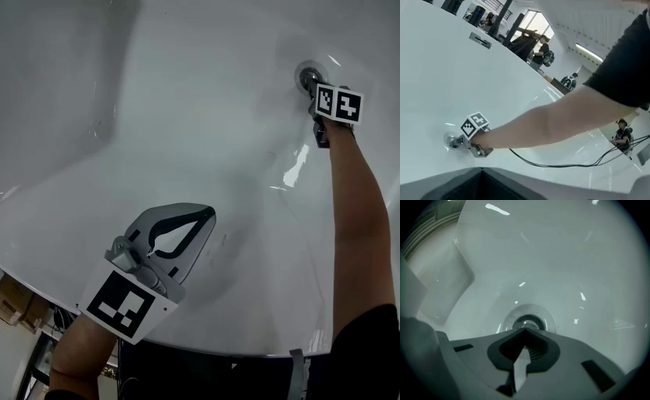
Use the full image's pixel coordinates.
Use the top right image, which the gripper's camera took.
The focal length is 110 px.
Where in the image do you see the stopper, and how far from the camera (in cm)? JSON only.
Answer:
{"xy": [452, 140], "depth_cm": 43.6}

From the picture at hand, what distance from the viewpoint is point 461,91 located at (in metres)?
0.47

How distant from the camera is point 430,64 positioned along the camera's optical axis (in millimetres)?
312

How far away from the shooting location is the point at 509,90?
0.72m

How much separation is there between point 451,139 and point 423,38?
447mm

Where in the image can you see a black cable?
(572, 166)

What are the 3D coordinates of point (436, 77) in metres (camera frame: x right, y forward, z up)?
(-0.325, 0.348, 0.098)

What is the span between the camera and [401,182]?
0.17m

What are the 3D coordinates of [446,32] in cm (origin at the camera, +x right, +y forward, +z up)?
(-25.7, 31.7, 25.6)

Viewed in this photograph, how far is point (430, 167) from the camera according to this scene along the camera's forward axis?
0.28 m

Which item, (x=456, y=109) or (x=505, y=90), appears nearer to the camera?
(x=456, y=109)

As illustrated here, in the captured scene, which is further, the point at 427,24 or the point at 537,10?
the point at 537,10

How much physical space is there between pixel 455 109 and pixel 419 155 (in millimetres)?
268

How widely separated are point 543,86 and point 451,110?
26.83 inches

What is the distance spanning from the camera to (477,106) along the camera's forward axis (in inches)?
22.89

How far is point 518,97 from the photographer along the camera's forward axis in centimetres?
82.6

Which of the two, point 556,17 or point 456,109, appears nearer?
point 456,109

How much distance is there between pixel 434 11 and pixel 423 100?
0.34 metres

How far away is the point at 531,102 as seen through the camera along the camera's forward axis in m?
0.91
